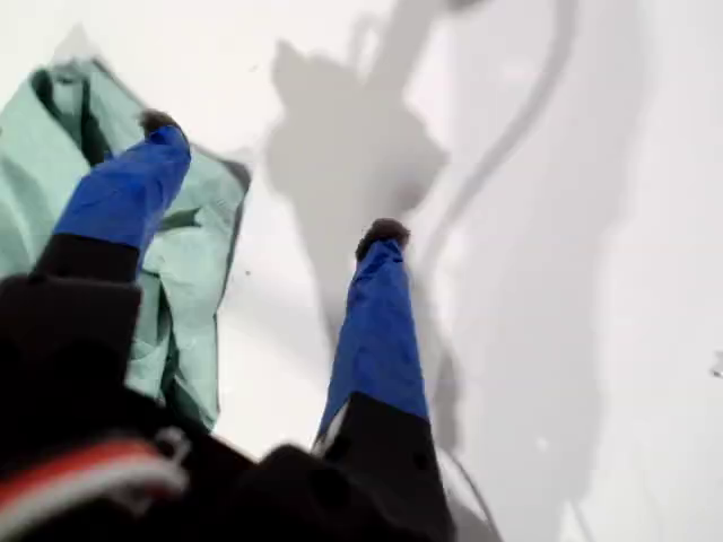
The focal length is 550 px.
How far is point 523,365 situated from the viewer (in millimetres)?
293

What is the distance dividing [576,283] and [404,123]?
114 mm

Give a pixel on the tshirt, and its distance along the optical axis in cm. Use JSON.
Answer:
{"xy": [199, 244], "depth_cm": 30.8}

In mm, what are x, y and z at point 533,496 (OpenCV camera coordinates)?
(100, 128, 317)

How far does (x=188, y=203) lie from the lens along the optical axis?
0.997ft

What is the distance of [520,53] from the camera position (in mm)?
244

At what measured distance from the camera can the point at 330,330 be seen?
1.043 feet

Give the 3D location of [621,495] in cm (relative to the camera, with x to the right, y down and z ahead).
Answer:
(14.2, 12.1, 30.2)

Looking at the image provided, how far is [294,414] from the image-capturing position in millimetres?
347

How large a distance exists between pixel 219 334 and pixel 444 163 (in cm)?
17.1

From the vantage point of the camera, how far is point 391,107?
0.27m

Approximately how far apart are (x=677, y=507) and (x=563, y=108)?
217 mm

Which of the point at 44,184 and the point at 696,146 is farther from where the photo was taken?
the point at 44,184

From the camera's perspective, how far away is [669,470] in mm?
289

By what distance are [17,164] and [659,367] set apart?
363 millimetres

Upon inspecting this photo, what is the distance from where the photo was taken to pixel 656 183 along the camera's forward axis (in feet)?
0.81
